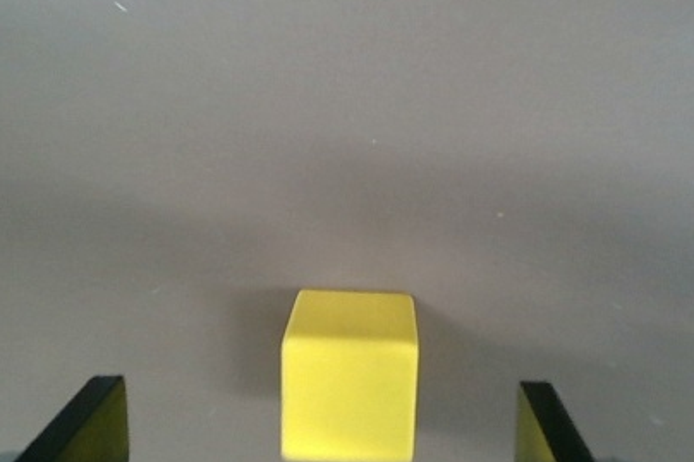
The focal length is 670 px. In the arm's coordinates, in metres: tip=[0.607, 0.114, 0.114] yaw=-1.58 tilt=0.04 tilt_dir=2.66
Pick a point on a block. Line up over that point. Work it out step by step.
Block: at (351, 340)
Going straight down, the gripper lands at: (347, 260)
Gap right in the picture: about 0.003 m
Gap up in the picture: about -0.014 m
Picture right, in the arm's axes = (cos(yaw), sin(yaw)) = (cos(-1.58), sin(-1.58)) = (-0.009, -1.000)
Picture up, in the arm's axes = (-sin(yaw), cos(yaw)) = (1.000, -0.009)
Move = gap right * picture right + gap up * picture up = 0.003 * (-0.009, -1.000) + (-0.014) * (1.000, -0.009) = (-0.014, -0.003) m
New position = tip + move = (0.607, 0.114) + (-0.014, -0.003) = (0.593, 0.111) m
Distance to move = sqrt((-0.014)^2 + (-0.003)^2) = 0.014 m
Lined up to begin with (within 0.02 m)? 0.014 < 0.02, so yes
